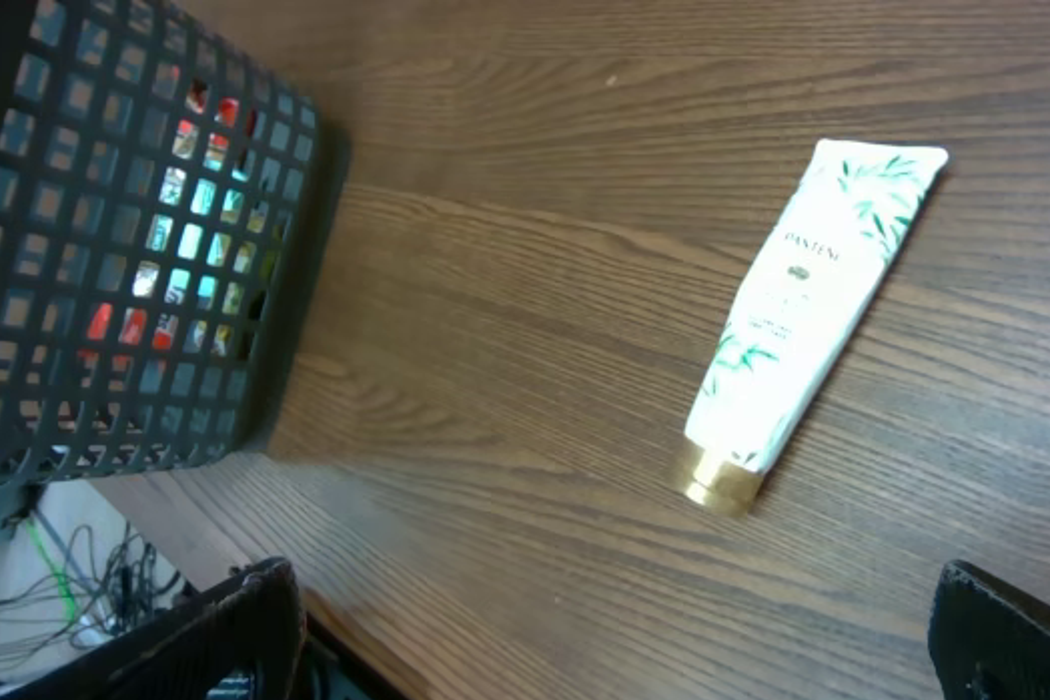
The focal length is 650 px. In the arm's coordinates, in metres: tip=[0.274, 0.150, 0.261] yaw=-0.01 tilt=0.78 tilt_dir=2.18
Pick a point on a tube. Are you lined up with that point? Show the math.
Tube: at (830, 249)
Where the gripper would land if lowered straight down: (885, 513)
Offset right in the picture ~ -0.013 m
Offset up in the picture ~ 0.134 m
Picture right, in the arm's axes = (cos(yaw), sin(yaw)) = (cos(-0.01), sin(-0.01)) = (1.000, -0.010)
Picture up, in the arm's axes = (-sin(yaw), cos(yaw)) = (0.010, 1.000)
Move = offset right * picture right + offset up * picture up = -0.013 * (1.000, -0.010) + 0.134 * (0.010, 1.000) = (-0.012, 0.134) m
Target = tip + move = (0.274, 0.150) + (-0.012, 0.134) = (0.262, 0.284) m
Length of the move = sqrt((-0.012)**2 + 0.134**2) = 0.135 m
Lined up (within 0.02 m)? 0.135 >= 0.02, so no
